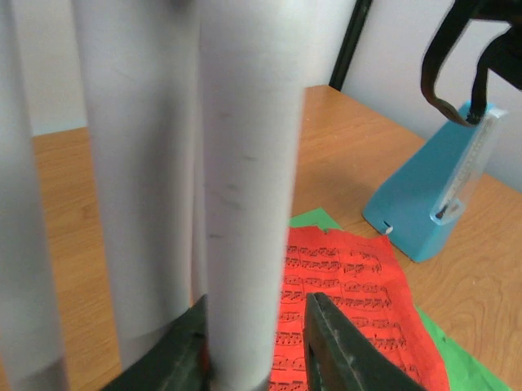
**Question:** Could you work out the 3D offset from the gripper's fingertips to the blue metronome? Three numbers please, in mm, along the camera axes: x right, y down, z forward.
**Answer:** (202, -21, 310)

